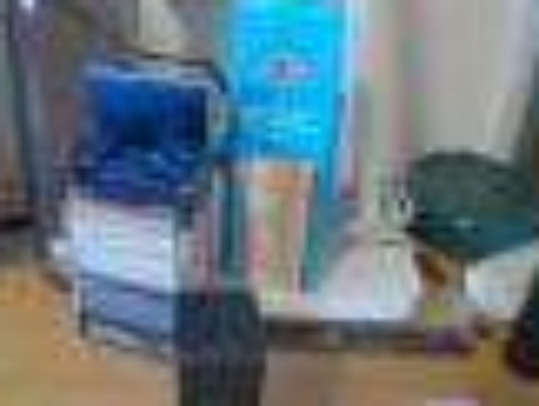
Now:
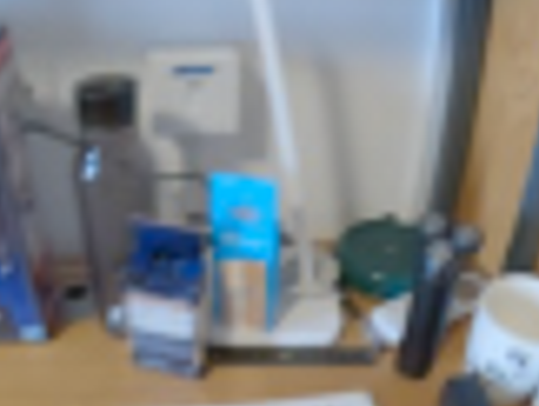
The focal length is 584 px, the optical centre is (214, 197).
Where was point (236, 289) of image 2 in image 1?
[259, 214]
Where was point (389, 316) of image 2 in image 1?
[490, 279]
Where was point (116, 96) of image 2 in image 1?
out of view
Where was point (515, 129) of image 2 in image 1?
out of view
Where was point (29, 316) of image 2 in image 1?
out of view
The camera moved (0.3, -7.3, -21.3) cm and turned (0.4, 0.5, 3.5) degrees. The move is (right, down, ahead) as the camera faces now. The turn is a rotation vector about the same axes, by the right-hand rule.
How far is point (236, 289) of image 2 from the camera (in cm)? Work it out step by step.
Match in image 1: (259, 214)
Lens distortion: small
Without the rotation = (259, 214) rotated by (-0.4, -0.5, -3.5) degrees = (255, 215)
Disparity in y = 215 - 289 = -74 px
Pixels from centre = 215 - 197 = 18 px
Depth = (focal length * move down - pixels from centre * move ahead) / disparity = (584 * (-7.3) - 18 * (-21.3)) / (-74) = (-4263.2 - (-383.4)) / (-74) = -3879.8 / (-74) = 52.4 cm
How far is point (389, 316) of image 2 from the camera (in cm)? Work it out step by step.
Match in image 1: (490, 279)
Lens distortion: too large to triangulate
Depth by eye: about 55.1 cm
